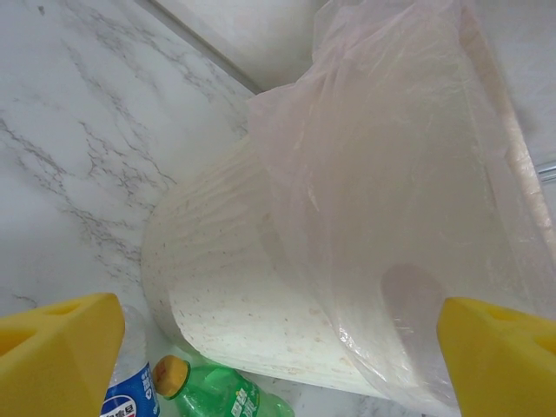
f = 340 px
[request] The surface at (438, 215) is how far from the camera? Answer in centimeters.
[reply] About 12.8 centimeters
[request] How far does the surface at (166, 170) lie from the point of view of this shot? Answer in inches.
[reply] About 14.7 inches
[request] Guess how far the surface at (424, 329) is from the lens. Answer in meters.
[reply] About 0.142 meters
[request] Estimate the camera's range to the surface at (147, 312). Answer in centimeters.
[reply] About 31.9 centimeters
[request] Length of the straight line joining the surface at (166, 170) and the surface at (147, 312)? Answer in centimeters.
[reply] About 15.0 centimeters
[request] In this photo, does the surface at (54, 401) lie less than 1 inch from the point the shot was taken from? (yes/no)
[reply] No
